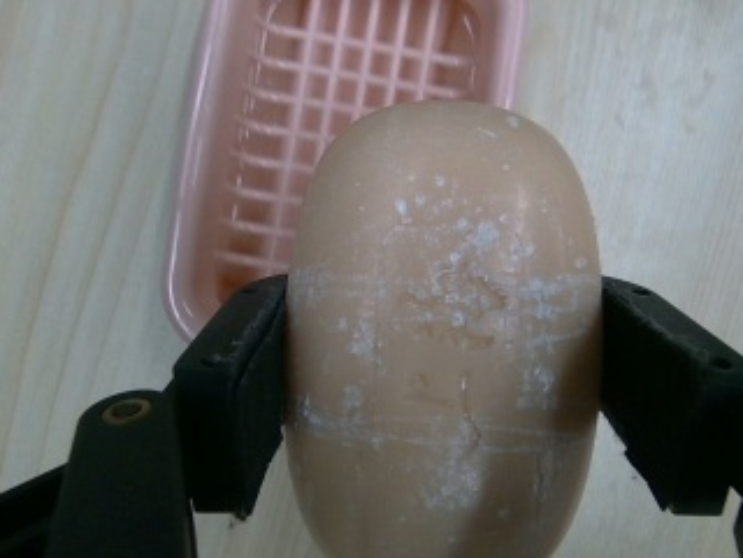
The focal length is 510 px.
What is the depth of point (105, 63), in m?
0.16
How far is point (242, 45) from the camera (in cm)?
14.4
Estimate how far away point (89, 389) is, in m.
0.17
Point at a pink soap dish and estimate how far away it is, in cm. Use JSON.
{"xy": [307, 63], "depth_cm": 15.7}
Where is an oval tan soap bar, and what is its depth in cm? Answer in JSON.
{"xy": [444, 275], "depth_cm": 7.5}
